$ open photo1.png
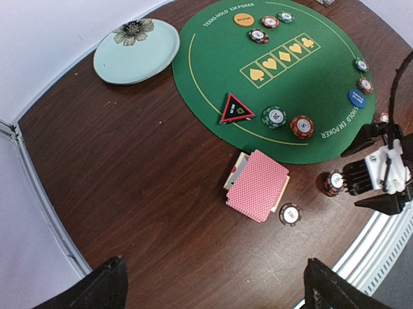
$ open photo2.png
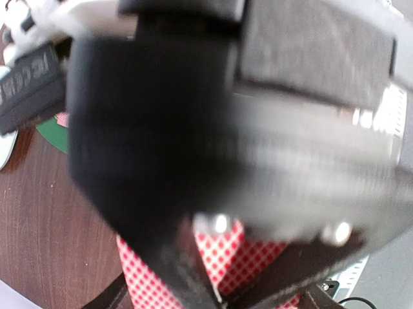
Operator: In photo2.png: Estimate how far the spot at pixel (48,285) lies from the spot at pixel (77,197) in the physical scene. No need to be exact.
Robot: 20 centimeters
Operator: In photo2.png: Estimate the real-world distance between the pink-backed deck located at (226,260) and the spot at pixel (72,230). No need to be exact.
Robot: 30 centimeters
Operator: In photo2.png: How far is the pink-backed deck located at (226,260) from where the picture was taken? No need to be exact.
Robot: 7 centimeters
